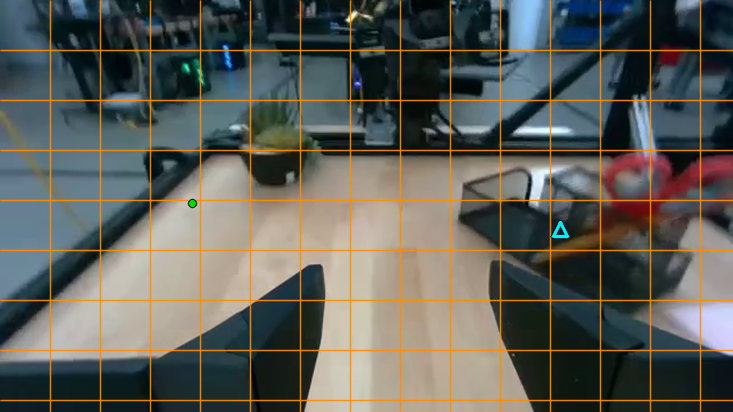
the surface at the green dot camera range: 51.0 cm
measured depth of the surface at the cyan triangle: 40.9 cm
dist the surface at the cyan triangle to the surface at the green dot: 46.8 cm
